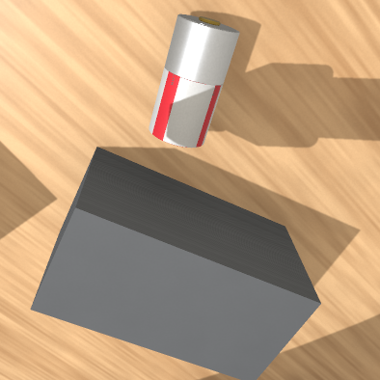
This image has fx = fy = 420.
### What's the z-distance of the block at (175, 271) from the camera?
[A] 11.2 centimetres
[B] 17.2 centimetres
B

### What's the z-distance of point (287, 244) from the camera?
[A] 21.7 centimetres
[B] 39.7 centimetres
A

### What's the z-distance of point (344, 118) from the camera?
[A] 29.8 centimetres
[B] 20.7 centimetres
B

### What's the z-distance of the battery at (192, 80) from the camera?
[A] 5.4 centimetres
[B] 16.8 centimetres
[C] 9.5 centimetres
B

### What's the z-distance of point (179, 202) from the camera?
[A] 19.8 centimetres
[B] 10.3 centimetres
A

